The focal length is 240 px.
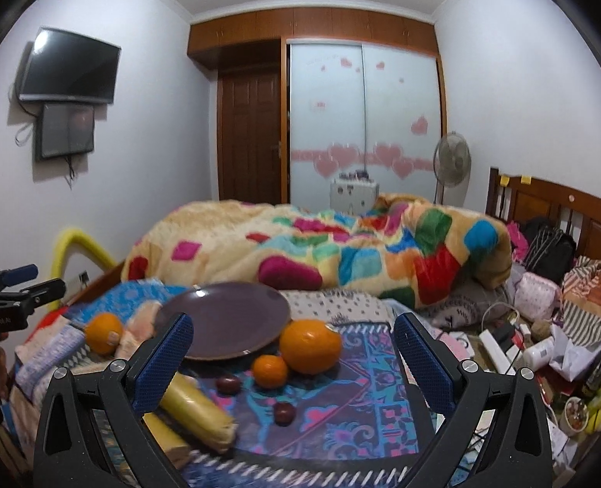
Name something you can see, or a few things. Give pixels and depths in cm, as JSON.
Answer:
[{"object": "small tangerine", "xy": [270, 371], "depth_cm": 20.6}, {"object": "plate", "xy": [226, 318], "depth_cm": 32.1}]

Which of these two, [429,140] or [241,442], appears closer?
[241,442]

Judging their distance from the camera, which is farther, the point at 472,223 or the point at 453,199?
the point at 453,199

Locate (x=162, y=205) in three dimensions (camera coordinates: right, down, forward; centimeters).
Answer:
(-119.4, -34.0, 181.8)

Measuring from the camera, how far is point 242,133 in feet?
8.368

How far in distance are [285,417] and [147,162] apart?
198.8 centimetres

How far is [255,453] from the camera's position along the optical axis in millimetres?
135

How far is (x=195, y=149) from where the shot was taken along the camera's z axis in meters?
2.311

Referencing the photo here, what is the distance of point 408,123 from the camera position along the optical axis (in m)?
1.829

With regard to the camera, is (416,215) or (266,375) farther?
(416,215)

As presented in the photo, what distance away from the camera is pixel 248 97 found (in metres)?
2.395

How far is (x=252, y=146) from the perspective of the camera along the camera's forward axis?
2.595 meters

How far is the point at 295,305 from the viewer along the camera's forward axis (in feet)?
1.191

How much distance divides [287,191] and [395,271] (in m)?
1.707

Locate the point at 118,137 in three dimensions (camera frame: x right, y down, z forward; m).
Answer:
(-1.225, -0.738, 1.159)

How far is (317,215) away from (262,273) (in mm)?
696

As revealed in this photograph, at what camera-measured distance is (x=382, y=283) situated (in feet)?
1.833

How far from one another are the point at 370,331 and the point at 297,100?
213.5cm
